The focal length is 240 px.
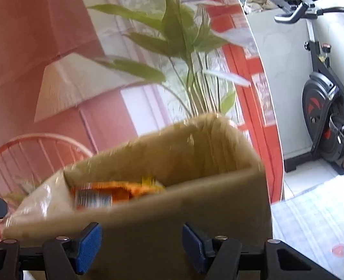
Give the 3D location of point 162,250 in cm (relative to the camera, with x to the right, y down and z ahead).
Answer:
(-0.7, 10.0, 20.3)

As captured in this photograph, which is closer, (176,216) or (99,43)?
(176,216)

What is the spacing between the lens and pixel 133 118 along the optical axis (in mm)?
571

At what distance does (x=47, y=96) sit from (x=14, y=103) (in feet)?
0.297

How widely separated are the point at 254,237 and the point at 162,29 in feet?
1.640

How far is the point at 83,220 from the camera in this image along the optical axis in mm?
195

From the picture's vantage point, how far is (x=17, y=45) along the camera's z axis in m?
0.464

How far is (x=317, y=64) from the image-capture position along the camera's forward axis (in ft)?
3.407

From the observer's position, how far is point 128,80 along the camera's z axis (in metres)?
0.549

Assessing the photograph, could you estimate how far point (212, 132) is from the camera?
35.7 centimetres

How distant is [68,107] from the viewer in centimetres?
52.9

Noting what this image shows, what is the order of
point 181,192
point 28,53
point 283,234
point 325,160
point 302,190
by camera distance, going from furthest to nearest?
point 325,160, point 302,190, point 28,53, point 283,234, point 181,192

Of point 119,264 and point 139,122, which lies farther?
point 139,122

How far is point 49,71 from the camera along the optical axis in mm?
498

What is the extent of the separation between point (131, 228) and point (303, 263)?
0.504ft

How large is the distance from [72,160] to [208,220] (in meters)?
0.461

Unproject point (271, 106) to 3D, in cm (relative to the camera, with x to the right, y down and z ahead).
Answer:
(28.3, -9.9, 63.8)

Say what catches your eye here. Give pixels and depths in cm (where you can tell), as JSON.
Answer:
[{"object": "orange bag", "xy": [107, 194]}, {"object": "blue-white checked tablecloth", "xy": [335, 237], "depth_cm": 30.4}, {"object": "exercise bike", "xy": [335, 114]}]
